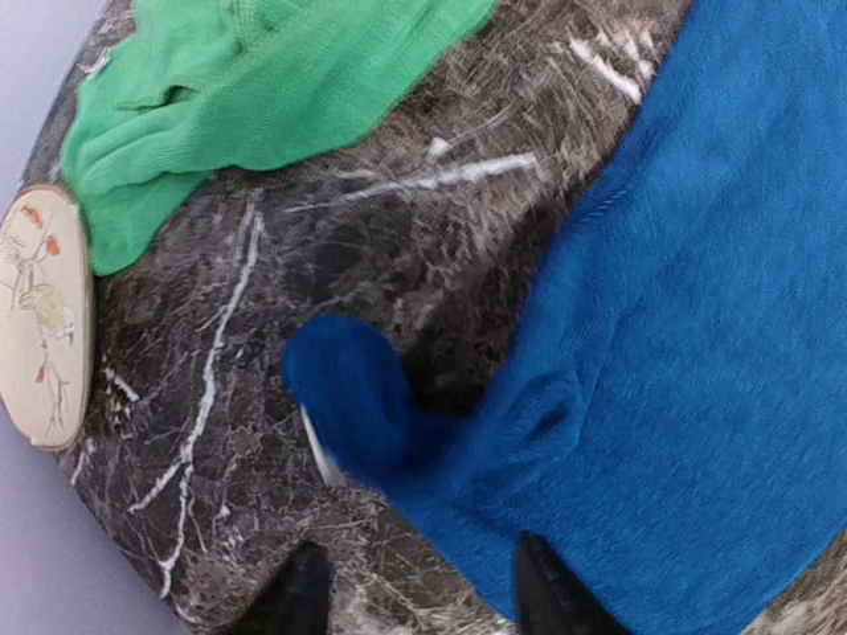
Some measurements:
Q1. In the image, should the green towel near (x=254, y=85) move up or down to reach the royal blue towel near (x=657, y=429)?
A1. down

Q2. Consider the royal blue towel near (x=657, y=429). Is the green towel near (x=254, y=85) to its right or its left in the image?
A2. left

Q3. Based on the image, should the gripper go right or left to steer clear of the tan round disc?
A3. right

Q4. Depth from the camera, the green towel near (x=254, y=85) as reference: is the tan round disc farther or closer?
A4. farther

